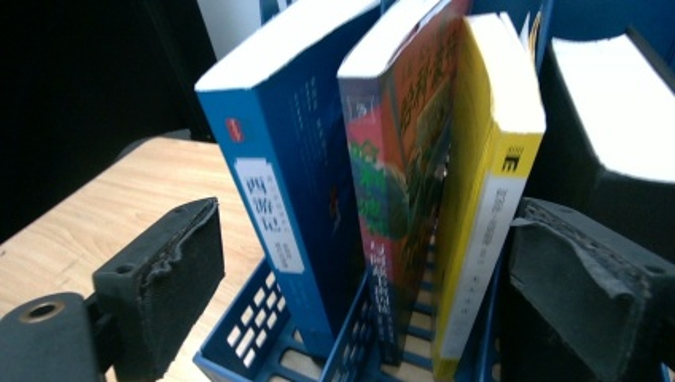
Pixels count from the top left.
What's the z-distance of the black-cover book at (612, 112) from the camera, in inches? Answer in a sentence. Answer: Looking through the camera, the black-cover book at (612, 112) is about 5.6 inches away.
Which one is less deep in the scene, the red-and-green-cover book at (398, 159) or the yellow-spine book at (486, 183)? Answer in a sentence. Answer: Comparing how far the red-and-green-cover book at (398, 159) and the yellow-spine book at (486, 183) are from the camera, the nearer is the yellow-spine book.
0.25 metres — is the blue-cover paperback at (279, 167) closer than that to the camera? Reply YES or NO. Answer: YES
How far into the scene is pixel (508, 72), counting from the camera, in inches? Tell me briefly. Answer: From the lens, pixel (508, 72) is about 5.8 inches away.
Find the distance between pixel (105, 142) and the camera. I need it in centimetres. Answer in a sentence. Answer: The estimated depth of pixel (105, 142) from the camera is 151.5 centimetres.
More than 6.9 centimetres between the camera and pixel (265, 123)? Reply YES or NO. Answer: YES
